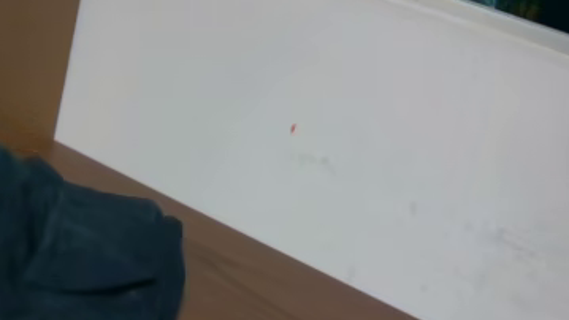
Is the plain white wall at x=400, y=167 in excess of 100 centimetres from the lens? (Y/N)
N
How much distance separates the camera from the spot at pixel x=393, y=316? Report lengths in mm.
approx. 656 millimetres
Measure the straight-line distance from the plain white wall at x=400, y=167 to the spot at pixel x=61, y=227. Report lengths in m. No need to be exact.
approx. 0.39 metres
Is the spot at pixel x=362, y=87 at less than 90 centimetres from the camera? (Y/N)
Y
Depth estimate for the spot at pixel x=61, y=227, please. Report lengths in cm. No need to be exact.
approx. 48 centimetres
